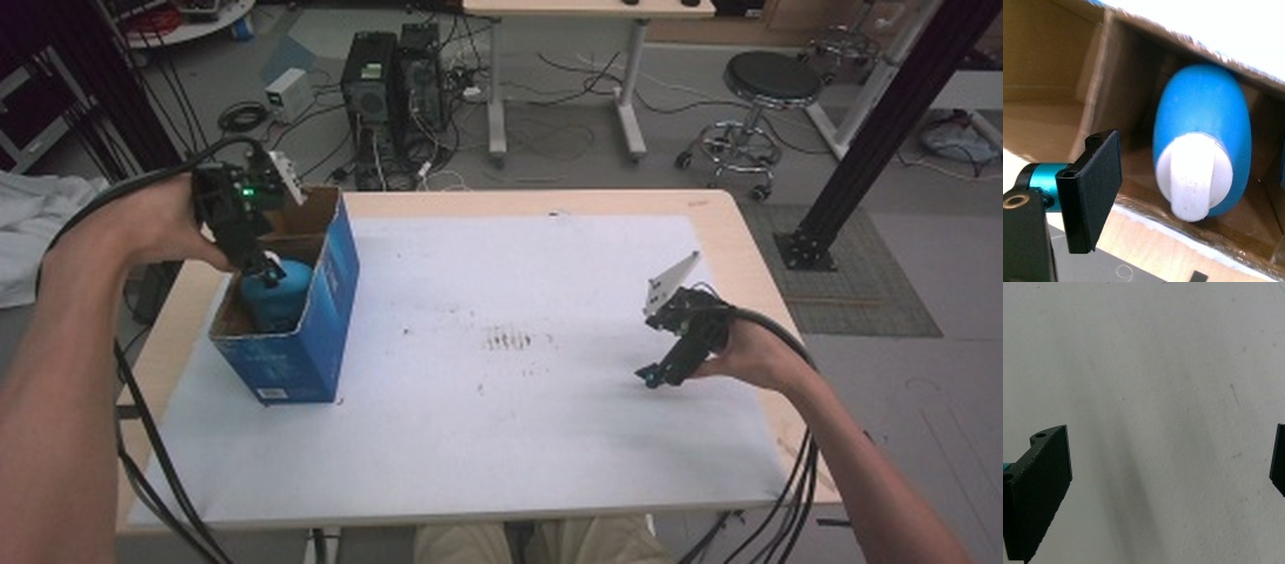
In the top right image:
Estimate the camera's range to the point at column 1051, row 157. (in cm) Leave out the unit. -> 17.7
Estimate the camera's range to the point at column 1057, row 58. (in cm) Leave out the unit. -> 26.0
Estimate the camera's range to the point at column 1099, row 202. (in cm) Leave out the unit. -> 8.5
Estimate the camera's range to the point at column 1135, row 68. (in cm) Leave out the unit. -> 21.4
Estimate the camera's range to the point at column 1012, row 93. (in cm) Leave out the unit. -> 22.9
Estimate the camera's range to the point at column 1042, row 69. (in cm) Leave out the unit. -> 24.8
